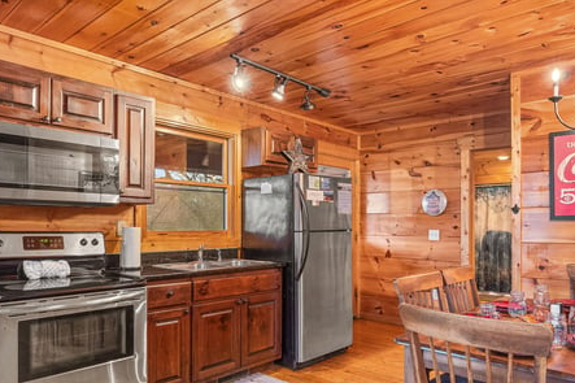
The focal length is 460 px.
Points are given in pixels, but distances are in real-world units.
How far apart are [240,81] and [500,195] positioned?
5824 millimetres

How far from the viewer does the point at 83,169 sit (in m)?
2.89

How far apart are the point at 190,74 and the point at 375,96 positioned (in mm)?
1762

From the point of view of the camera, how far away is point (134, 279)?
2770 millimetres

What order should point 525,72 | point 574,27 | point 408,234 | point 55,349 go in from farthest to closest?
1. point 408,234
2. point 525,72
3. point 574,27
4. point 55,349

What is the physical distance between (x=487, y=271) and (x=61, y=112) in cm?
682

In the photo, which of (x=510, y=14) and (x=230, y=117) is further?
(x=230, y=117)

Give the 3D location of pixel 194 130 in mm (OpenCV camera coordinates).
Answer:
(-811, -519, 4107)

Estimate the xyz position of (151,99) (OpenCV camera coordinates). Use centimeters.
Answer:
(-96, -64, 335)

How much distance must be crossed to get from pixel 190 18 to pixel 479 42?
1.92 meters

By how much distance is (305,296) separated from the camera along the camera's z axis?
3852 mm

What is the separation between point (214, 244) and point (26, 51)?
6.59ft

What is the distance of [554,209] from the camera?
3361 millimetres

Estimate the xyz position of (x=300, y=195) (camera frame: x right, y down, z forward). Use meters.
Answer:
(0.12, 0.05, 3.91)

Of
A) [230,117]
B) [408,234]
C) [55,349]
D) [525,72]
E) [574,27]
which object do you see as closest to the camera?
[55,349]

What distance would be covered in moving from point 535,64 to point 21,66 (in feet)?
11.5

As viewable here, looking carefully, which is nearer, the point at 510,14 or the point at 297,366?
the point at 510,14

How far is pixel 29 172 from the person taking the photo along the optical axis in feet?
8.73

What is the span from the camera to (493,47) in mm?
3259

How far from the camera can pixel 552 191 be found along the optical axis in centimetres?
339

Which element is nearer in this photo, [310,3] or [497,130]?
[310,3]

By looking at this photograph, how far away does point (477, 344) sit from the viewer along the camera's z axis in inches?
50.0

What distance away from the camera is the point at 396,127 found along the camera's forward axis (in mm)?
5596
